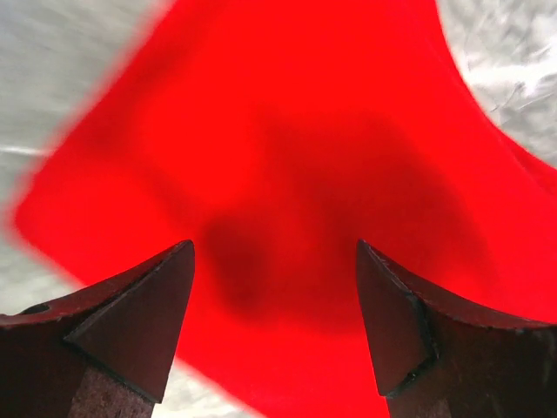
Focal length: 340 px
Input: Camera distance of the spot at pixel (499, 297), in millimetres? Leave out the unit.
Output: 173
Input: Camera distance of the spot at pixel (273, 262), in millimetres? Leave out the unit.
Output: 182
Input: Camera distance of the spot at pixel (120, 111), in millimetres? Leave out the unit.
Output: 164
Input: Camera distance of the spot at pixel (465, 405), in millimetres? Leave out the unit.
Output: 64
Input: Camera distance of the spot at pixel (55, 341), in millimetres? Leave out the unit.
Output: 62
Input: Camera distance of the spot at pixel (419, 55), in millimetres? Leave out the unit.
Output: 145
